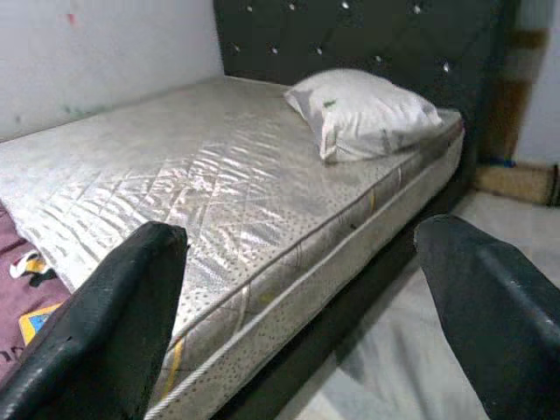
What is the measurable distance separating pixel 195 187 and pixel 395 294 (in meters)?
0.639

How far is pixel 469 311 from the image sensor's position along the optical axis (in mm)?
79

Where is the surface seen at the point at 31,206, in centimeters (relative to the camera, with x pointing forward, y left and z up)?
(92.3, 64.2, -0.1)

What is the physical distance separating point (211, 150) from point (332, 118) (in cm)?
39.6

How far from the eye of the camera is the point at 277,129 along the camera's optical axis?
1.232 meters

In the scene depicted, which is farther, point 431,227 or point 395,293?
point 395,293

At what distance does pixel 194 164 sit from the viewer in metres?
1.053

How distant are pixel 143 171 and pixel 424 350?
906 mm

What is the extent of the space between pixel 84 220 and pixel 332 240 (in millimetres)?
586

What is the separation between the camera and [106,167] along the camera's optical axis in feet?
3.539

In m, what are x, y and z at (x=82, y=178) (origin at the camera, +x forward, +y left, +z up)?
(1.035, 0.572, 0.080)

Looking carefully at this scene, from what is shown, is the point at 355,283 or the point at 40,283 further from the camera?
the point at 355,283

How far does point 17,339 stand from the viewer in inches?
21.32

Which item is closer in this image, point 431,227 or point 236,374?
point 431,227

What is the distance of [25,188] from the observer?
1.010 meters

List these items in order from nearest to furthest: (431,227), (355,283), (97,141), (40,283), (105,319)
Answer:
(105,319) < (431,227) < (40,283) < (355,283) < (97,141)

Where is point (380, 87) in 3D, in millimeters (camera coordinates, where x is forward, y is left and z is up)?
(1085, -309, 363)

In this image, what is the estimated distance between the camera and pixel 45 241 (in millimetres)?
791

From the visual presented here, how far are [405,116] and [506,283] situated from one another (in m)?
0.982

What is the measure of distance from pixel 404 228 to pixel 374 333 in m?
0.325

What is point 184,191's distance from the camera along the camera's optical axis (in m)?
0.931

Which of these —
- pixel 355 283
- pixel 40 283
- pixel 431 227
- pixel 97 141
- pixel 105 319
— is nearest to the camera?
pixel 105 319

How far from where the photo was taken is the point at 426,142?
3.430 feet
